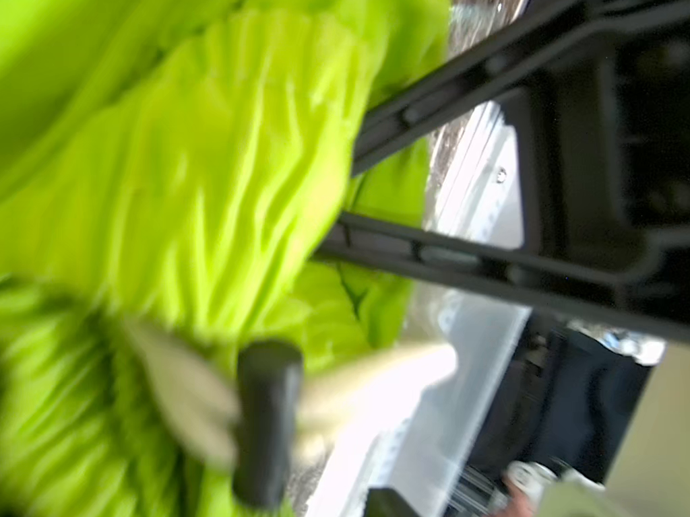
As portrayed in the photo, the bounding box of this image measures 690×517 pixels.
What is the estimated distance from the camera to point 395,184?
0.378 feet

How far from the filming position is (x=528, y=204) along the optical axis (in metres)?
0.133

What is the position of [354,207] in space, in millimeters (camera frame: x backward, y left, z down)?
(-116, -1, -12)

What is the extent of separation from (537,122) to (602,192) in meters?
0.020

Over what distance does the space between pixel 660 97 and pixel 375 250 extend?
6.1 centimetres

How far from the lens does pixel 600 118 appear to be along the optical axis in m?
0.112

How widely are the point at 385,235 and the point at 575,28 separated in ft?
0.170

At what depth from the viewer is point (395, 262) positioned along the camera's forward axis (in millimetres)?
109

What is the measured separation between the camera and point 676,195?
0.113 m

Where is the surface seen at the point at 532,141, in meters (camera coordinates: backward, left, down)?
(-0.124, -0.042, -0.026)

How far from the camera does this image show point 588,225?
12.2 cm

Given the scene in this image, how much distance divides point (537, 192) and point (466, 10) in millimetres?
122

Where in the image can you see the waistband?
[174, 180]

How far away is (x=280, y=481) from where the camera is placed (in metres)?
0.074

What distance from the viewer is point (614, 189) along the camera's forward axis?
11.4 cm
